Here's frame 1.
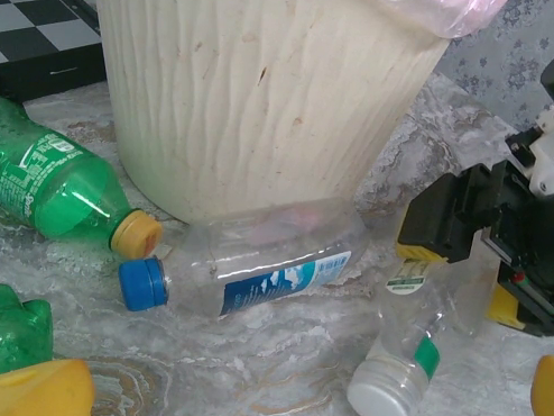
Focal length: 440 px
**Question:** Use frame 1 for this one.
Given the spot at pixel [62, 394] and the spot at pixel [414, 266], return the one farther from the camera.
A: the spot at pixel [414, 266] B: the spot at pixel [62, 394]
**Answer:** A: the spot at pixel [414, 266]

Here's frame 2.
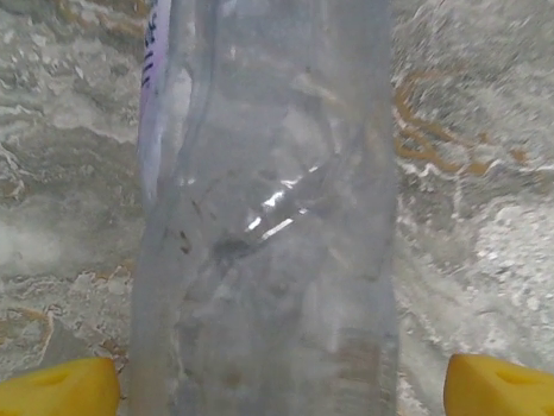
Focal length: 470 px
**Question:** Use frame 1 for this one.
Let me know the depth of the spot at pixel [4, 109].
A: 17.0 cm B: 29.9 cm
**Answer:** B: 29.9 cm

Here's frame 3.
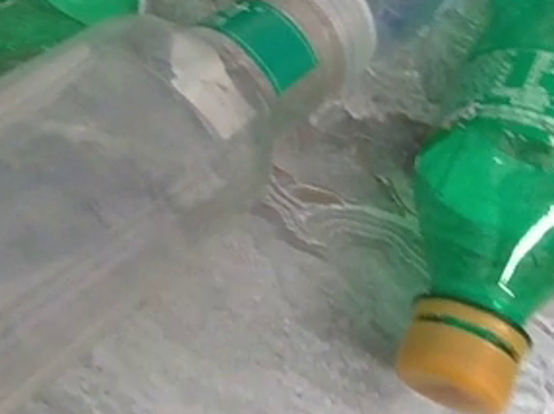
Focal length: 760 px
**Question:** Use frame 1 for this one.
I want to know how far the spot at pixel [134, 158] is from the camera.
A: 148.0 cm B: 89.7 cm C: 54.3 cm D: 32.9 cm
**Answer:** D: 32.9 cm

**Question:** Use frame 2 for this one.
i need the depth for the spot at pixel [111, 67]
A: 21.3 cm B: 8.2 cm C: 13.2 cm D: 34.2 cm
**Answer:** C: 13.2 cm

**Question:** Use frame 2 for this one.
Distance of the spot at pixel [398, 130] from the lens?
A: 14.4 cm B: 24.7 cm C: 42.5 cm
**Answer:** A: 14.4 cm

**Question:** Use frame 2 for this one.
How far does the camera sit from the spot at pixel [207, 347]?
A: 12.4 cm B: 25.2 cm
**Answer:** A: 12.4 cm

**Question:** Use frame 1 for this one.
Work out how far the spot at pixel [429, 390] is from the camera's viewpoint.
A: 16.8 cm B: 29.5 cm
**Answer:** B: 29.5 cm

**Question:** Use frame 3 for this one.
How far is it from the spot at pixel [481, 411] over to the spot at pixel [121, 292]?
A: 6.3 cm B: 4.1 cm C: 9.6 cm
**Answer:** C: 9.6 cm

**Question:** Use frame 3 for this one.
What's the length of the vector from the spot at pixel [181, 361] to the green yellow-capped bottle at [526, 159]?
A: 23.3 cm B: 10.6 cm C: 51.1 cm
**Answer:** B: 10.6 cm

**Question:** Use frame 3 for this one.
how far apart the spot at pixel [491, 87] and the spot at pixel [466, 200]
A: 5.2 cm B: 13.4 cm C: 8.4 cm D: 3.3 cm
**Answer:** D: 3.3 cm

